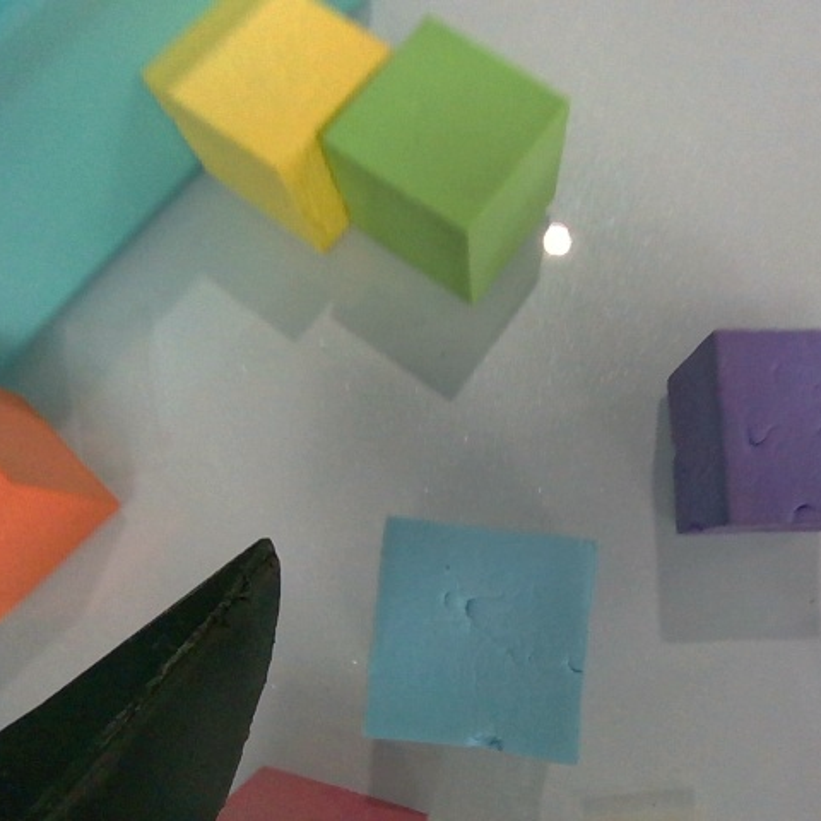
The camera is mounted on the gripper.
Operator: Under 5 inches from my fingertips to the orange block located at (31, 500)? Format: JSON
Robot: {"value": false}
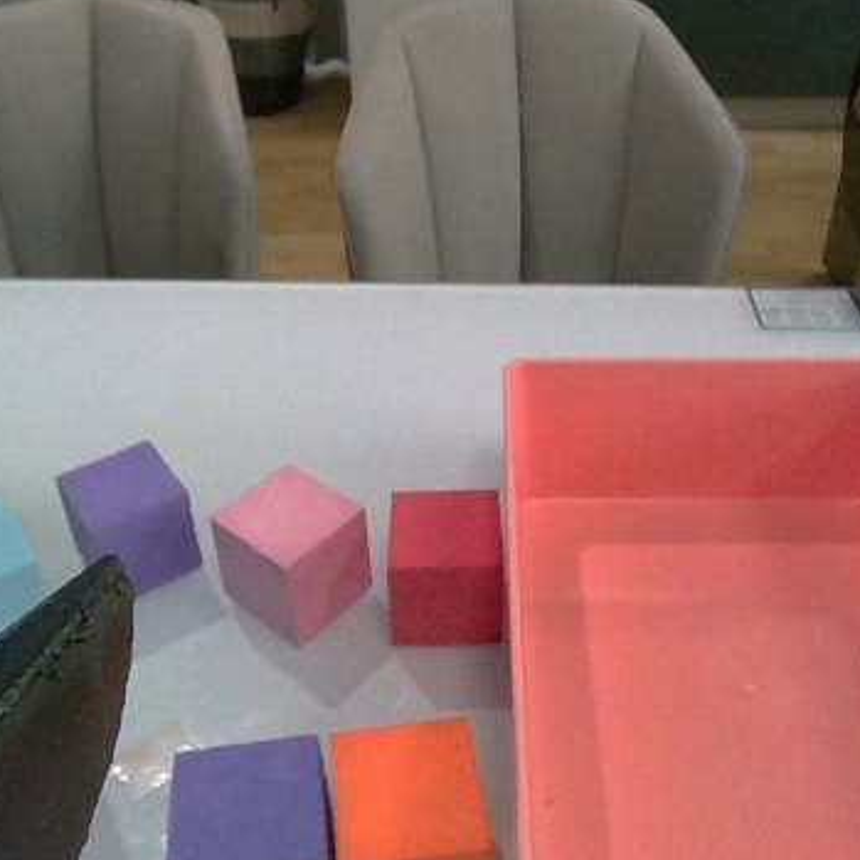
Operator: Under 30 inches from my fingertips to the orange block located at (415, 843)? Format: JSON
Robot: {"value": true}
